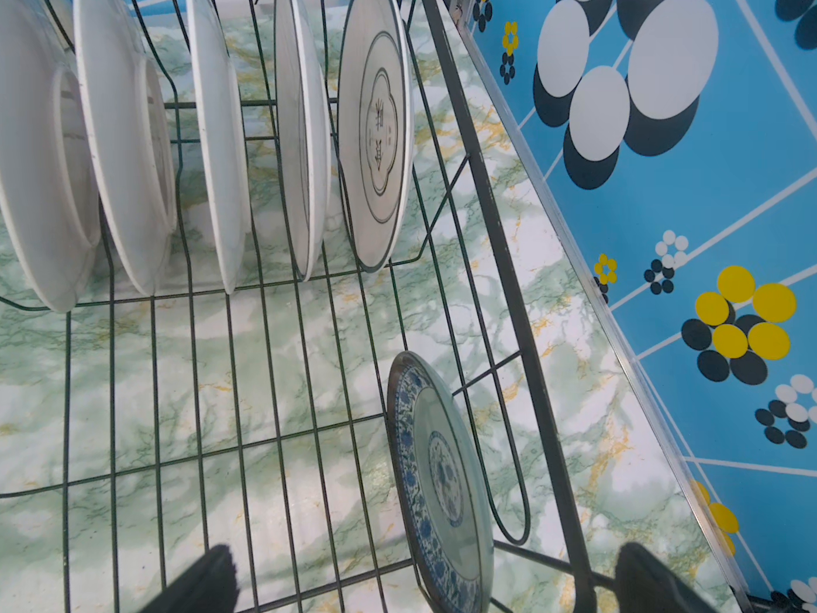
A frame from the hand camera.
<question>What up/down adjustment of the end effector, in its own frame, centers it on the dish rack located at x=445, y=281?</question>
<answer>Down: 2.9 centimeters</answer>
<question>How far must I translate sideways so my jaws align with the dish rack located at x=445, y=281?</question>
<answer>Right: 2.7 centimeters</answer>
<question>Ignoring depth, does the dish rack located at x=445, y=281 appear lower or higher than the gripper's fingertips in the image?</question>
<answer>Higher</answer>
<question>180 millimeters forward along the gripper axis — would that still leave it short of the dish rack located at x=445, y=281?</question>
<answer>Yes</answer>
